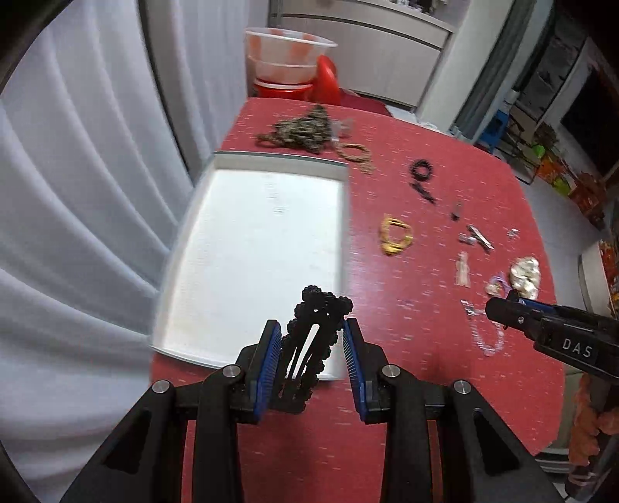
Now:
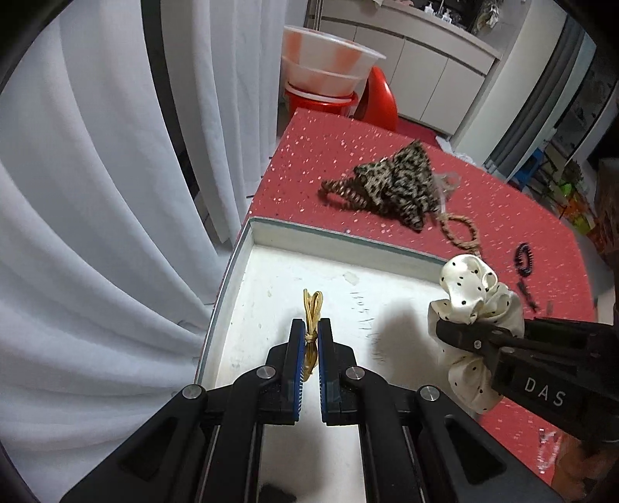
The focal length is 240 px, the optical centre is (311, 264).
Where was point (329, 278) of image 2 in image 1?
[257, 177]
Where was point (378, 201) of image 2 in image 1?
[289, 140]
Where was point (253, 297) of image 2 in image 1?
[217, 189]
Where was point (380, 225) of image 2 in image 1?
[291, 153]
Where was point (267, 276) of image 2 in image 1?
[225, 179]
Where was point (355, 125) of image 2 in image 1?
[288, 102]
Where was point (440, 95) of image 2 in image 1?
[400, 72]
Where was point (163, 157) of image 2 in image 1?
[166, 136]
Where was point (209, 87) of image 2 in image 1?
[191, 90]
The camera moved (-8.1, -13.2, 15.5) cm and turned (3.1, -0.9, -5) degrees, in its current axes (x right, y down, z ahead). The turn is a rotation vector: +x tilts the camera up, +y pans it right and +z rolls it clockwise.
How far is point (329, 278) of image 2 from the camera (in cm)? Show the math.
In image 1: (257, 177)
Lens distortion: too large to triangulate
Estimated depth ~ 19.7 cm
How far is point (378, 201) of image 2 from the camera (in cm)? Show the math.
In image 1: (289, 140)
Lens distortion: too large to triangulate
Estimated depth ~ 22.9 cm
